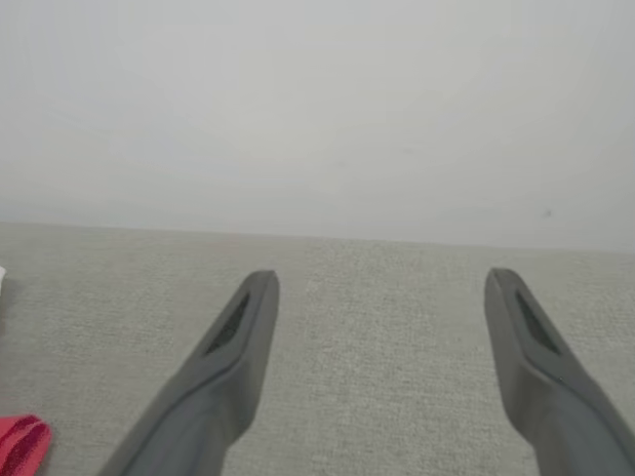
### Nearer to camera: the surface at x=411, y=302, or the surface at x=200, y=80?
surface at x=411, y=302

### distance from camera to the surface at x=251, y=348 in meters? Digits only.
0.09

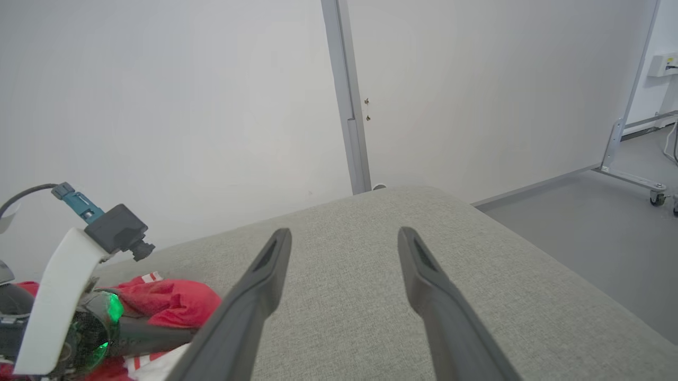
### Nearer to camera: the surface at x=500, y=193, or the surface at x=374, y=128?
surface at x=374, y=128

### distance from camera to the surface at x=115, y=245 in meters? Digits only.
0.20

